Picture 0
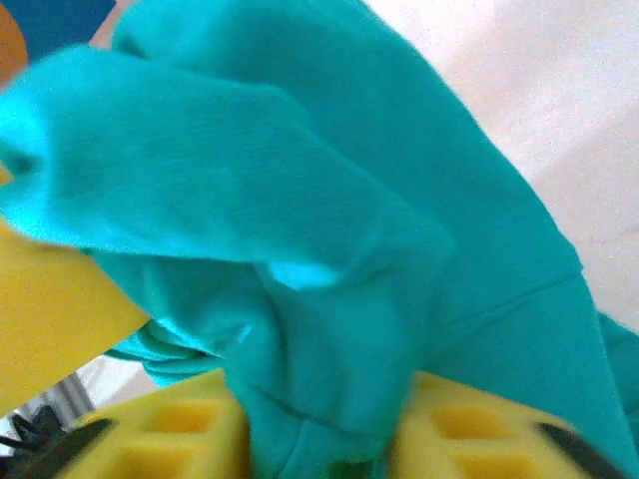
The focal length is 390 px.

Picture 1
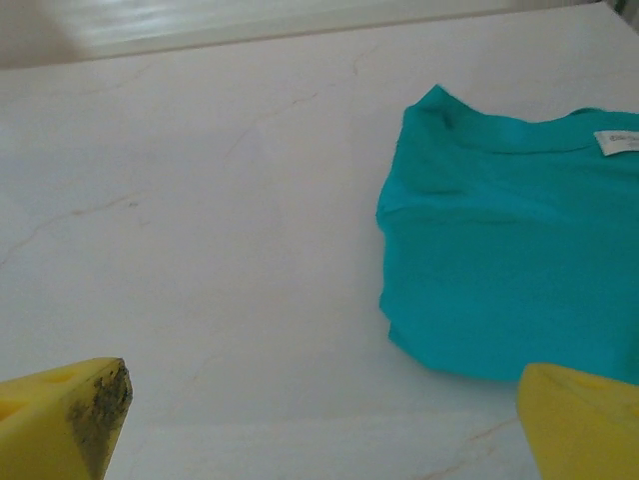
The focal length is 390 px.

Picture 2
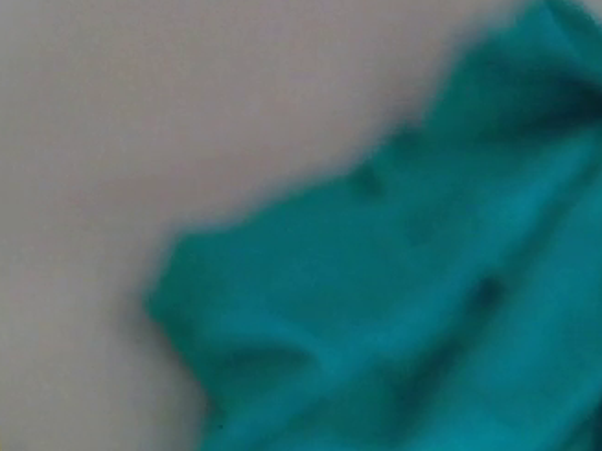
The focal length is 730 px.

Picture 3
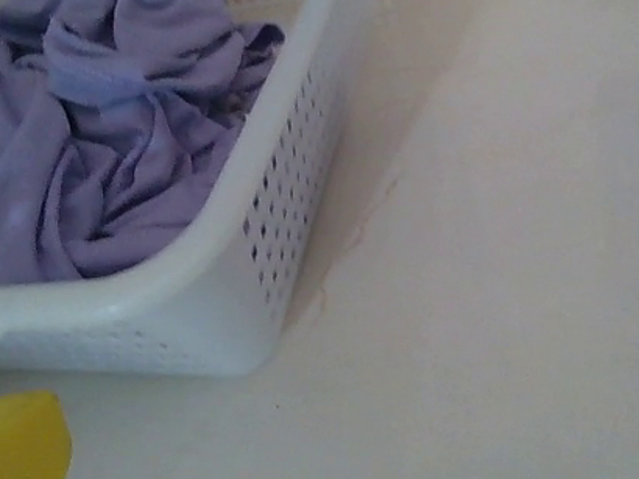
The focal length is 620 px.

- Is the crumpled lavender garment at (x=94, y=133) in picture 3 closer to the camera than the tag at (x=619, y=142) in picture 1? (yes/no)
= No
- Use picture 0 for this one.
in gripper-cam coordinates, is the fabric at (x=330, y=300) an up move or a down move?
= up
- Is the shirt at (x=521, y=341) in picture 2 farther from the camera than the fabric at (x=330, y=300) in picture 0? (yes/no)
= Yes
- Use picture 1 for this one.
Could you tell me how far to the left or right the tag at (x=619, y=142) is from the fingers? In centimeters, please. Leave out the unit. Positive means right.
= 14.4
